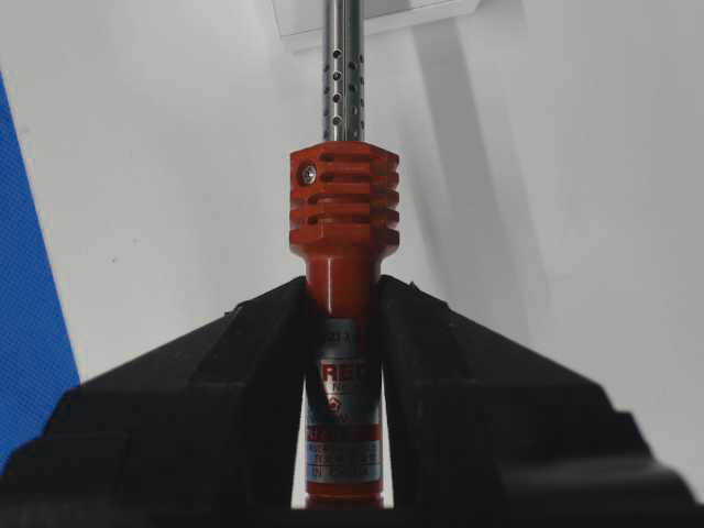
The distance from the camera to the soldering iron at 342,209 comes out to 150 mm.
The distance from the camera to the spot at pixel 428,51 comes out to 205 mm.
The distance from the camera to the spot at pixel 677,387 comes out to 209 mm.
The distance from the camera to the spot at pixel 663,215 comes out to 204 mm.
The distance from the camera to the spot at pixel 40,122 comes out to 213 mm.
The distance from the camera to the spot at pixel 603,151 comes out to 204 mm.
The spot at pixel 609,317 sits 208 mm from the camera.
